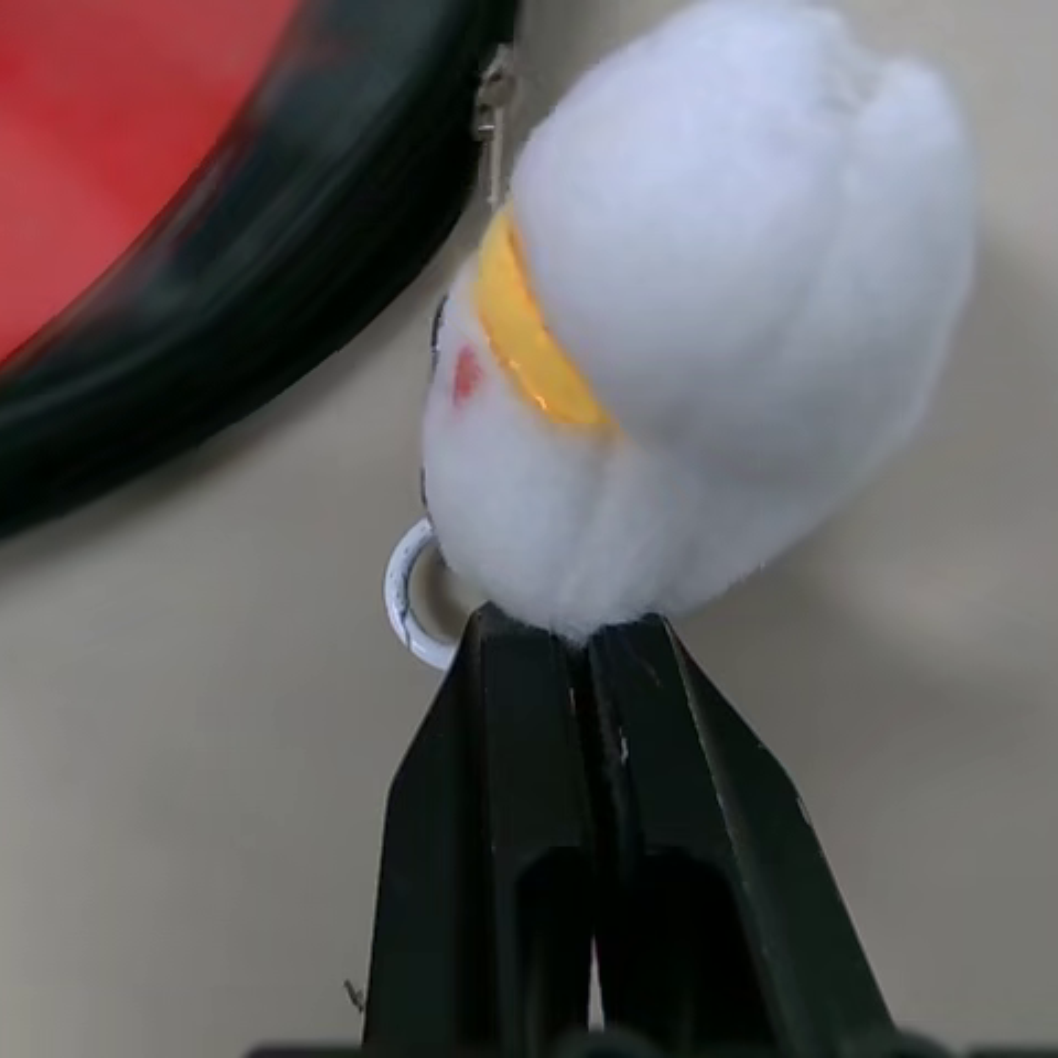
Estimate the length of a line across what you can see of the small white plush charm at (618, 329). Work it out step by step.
Actual size ≈ 3.9 cm
Opposite edges: (472, 251), (874, 466)
Apparent size = √((874 - 472)² + (466 - 251)²) = 456 px
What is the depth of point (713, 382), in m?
0.064
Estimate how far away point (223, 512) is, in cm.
12.6
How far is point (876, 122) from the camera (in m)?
0.061
